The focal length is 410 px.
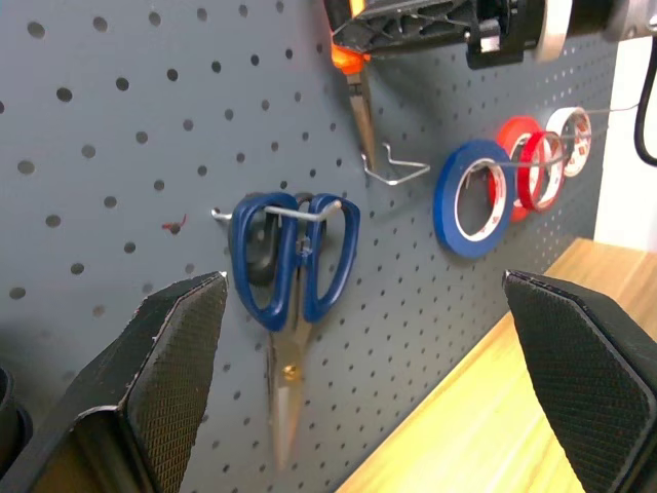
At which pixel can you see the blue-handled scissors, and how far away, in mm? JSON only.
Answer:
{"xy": [293, 298], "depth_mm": 257}

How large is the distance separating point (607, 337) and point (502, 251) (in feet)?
1.409

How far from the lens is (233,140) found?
0.758 ft

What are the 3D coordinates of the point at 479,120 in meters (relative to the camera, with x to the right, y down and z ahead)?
(0.143, -0.121, 0.377)

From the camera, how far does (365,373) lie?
360 millimetres

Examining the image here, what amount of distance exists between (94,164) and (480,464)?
367 mm

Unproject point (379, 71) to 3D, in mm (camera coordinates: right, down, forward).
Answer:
(36, -123, 278)

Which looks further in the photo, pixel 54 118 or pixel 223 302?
pixel 54 118

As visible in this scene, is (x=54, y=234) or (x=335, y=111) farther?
(x=335, y=111)

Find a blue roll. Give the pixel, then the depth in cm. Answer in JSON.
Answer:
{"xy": [472, 196], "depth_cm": 39.6}

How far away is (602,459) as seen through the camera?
0.068 m

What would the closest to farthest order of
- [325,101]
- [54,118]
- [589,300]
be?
1. [589,300]
2. [54,118]
3. [325,101]

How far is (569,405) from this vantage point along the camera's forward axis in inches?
3.06

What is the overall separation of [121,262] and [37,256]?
0.036 meters

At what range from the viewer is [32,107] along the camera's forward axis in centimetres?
16.9

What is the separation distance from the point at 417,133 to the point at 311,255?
0.149m

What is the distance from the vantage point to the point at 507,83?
397 mm

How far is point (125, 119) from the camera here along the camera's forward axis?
0.193 m

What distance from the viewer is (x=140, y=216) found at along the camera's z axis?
20.8cm

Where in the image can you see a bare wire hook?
(395, 169)
